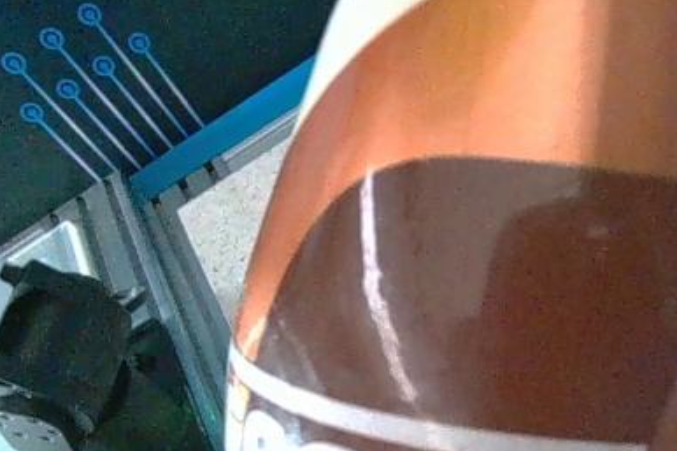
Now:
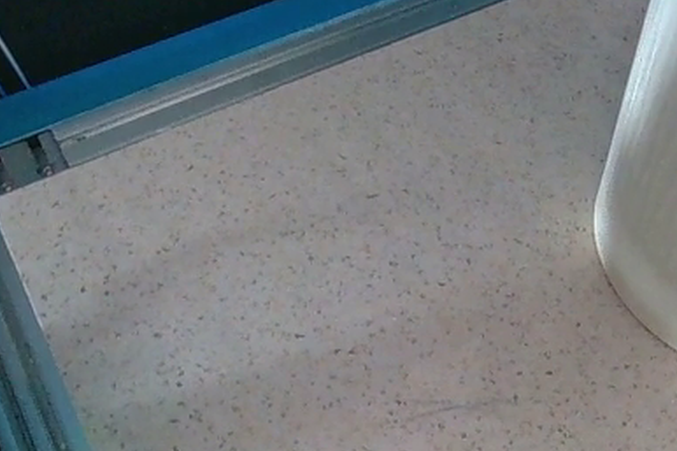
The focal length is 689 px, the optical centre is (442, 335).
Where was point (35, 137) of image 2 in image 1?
[209, 162]
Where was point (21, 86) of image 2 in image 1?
[198, 127]
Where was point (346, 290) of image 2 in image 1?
hidden
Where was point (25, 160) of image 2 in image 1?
[203, 179]
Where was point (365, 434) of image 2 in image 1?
hidden
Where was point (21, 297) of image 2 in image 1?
[201, 274]
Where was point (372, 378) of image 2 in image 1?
hidden
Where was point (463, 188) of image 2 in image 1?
hidden
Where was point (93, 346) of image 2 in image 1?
hidden
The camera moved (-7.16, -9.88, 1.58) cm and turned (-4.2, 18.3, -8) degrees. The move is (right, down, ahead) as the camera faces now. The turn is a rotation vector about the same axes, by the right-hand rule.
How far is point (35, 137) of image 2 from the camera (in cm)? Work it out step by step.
Same point in image 1: (209, 162)
Lens distortion: small
Corrected for the turn = (209, 162) rotated by (4.2, -18.3, 8) degrees = (-48, 15)
Parallax in y = 15 - 137 = -122 px
Pixels from centre = 15 - 335 = -320 px
Depth = (focal length * move down - pixels from centre * move ahead) / parallax = (689 * (-9.88) - (-320) * 1.58) / (-122) = (-6807.32 - (-505.6)) / (-122) = -6301.72 / (-122) = 51.7 cm
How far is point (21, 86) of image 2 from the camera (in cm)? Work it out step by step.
Same point in image 1: (198, 127)
Lens distortion: small
Corrected for the turn = (198, 127) rotated by (4.2, -18.3, 8) degrees = (-59, -32)
Parallax in y = -32 - 86 = -118 px
Pixels from centre = -32 - 335 = -367 px
Depth = (focal length * move down - pixels from centre * move ahead) / parallax = (689 * (-9.88) - (-367) * 1.58) / (-118) = (-6807.32 - (-579.86)) / (-118) = -6227.46 / (-118) = 52.8 cm
